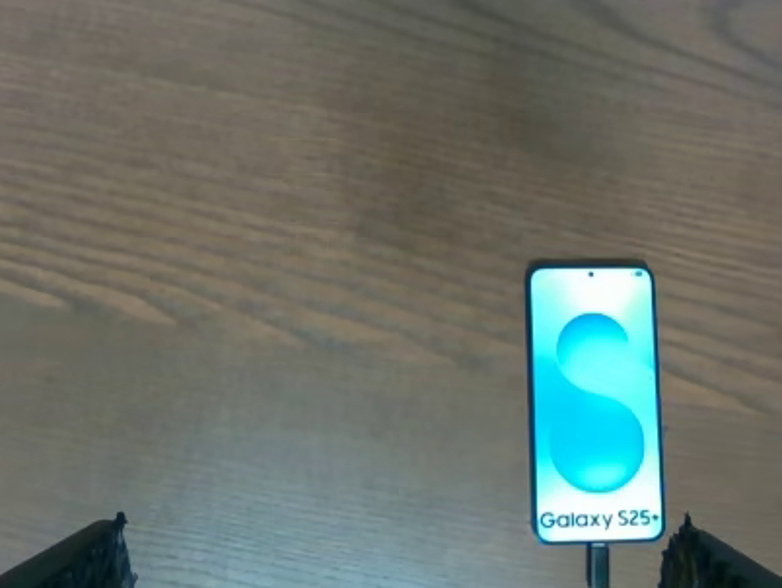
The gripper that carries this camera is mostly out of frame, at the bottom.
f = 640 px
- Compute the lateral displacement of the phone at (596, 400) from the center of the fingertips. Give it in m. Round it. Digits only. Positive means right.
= +0.11
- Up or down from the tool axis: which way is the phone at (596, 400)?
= down
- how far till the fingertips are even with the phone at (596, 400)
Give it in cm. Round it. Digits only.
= 24
